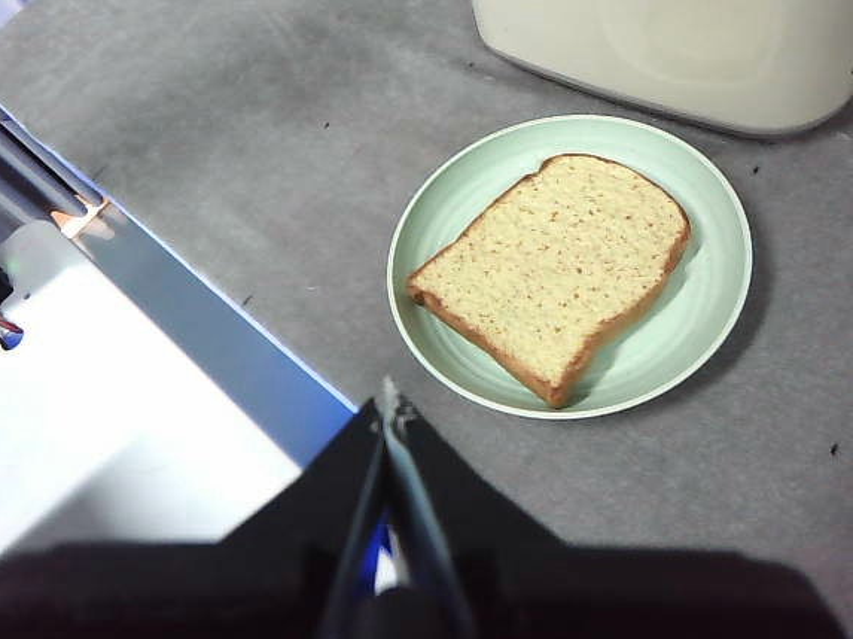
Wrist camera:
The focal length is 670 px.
Q: Would shoving the plate @ [669, 344] rightward bring it closer to the middle of the picture?
A: No
Q: If the goal is to get the toaster nearer the photo's vertical midline, should I tap its right or left side?
A: Right
